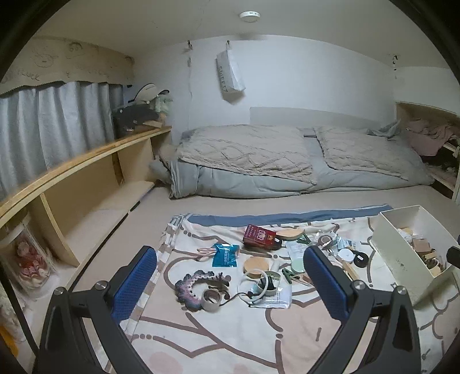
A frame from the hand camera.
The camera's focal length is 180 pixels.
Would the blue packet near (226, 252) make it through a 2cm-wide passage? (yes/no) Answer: No
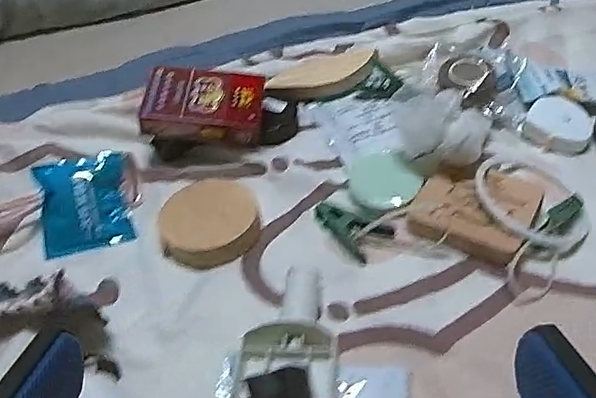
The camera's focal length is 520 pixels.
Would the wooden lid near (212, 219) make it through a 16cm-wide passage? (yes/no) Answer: Yes
